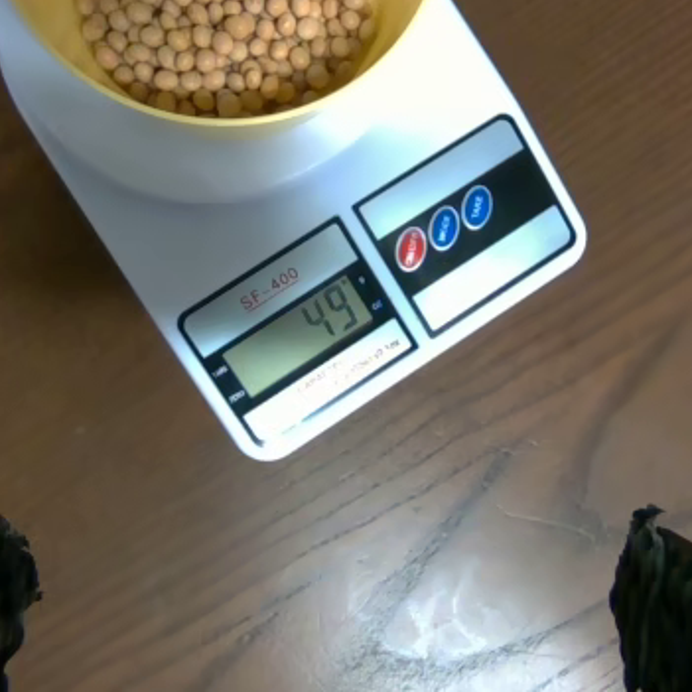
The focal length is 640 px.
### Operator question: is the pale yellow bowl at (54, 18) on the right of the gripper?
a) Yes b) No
b) No

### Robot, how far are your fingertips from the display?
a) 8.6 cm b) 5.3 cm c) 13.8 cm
c) 13.8 cm

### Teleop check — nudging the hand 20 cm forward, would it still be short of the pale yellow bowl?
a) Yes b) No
b) No

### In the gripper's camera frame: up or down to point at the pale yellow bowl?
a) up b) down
a) up

